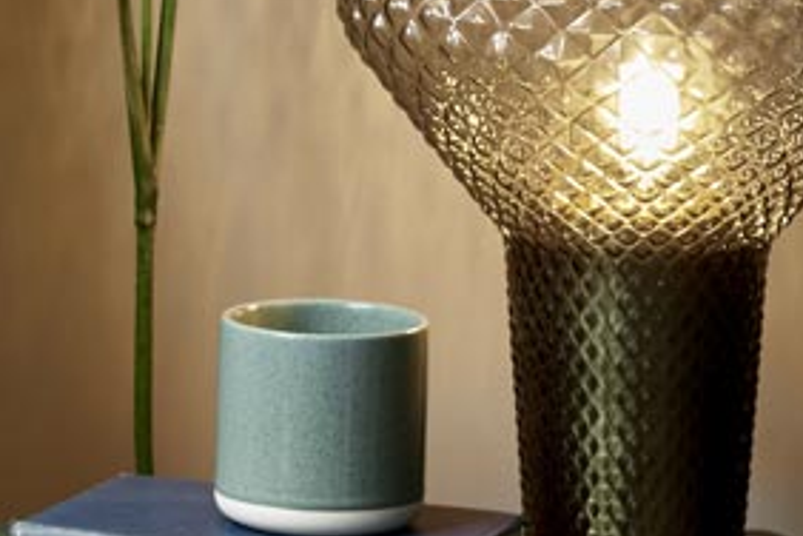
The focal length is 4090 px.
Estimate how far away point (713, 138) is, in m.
1.526
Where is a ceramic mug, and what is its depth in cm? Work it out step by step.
Position in the image: (320, 417)
Edges: (314, 534), (326, 303)
Span in the image = √((326 − 314)² + (534 − 303)²) = 231 px
Physical span ≈ 8.4 cm
Distance = focal length × physical span / span in the image = 4090 × 8.4 / 231 = 148.7 cm
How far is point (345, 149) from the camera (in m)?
1.765
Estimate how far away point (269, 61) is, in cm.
176.0
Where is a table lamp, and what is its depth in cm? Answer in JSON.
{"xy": [644, 41], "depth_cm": 153.2}
